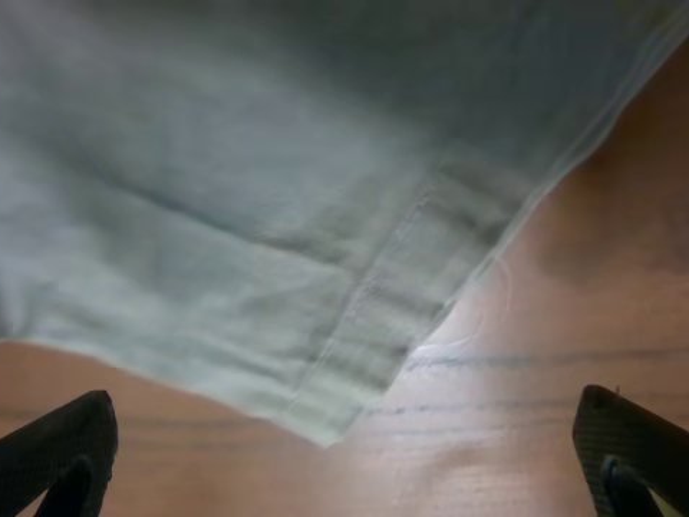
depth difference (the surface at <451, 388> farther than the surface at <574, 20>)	5.3 centimeters
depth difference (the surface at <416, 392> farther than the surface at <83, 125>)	3.8 centimeters
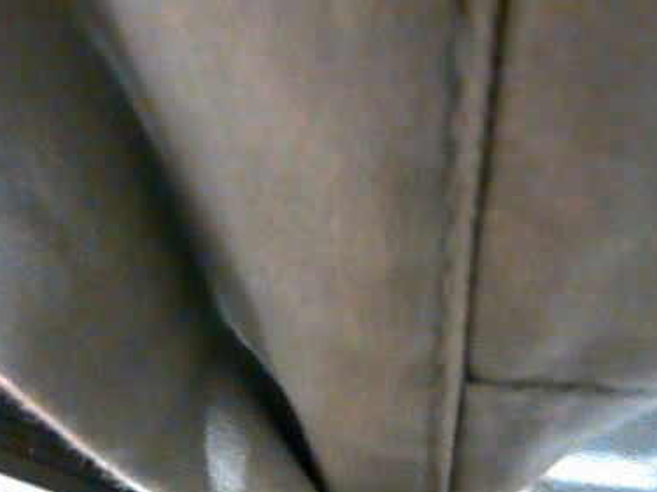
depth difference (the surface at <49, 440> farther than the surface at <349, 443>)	16.4 centimeters
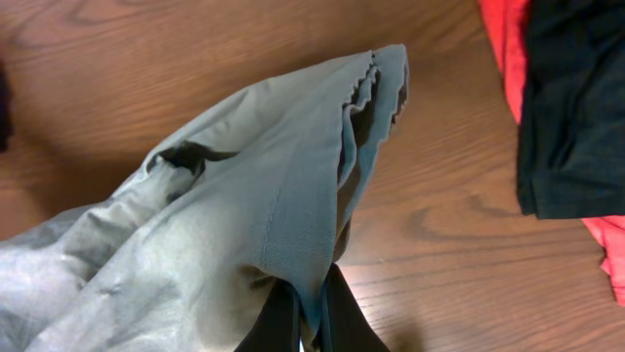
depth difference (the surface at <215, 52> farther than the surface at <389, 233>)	6.1 centimeters
